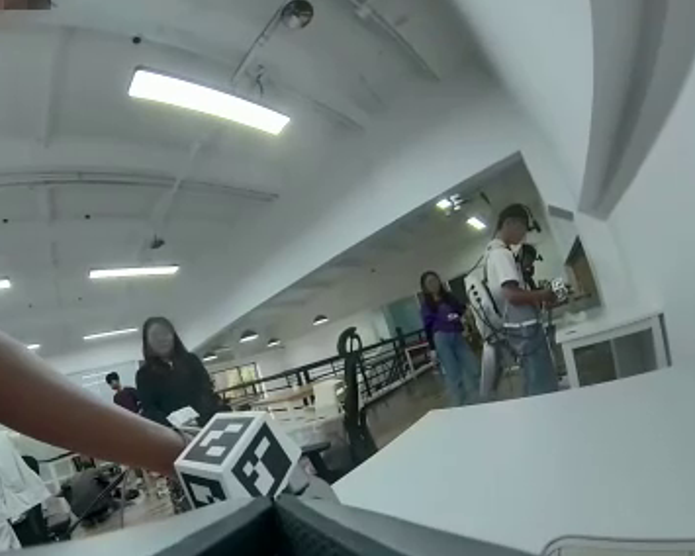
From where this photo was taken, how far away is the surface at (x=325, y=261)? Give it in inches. ~147.7 inches.
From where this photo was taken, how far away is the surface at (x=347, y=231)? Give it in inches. ~139.7 inches.
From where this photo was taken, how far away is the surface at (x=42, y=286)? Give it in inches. ~137.1 inches.
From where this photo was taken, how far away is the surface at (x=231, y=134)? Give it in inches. ~115.3 inches.
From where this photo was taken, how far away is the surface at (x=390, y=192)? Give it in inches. ~126.3 inches.
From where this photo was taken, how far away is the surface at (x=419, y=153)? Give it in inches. ~117.7 inches.
